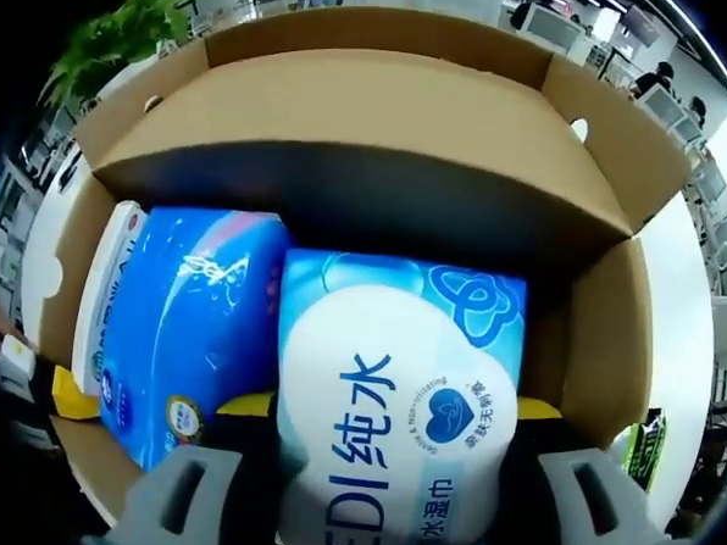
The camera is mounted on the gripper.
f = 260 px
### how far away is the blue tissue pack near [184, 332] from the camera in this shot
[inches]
3.1 in.

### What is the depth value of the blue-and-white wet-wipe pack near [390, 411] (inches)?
2.7 in.

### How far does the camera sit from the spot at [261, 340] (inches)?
3.6 in.

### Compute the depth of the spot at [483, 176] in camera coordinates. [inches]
2.3 in.

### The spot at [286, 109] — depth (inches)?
2.9 in.

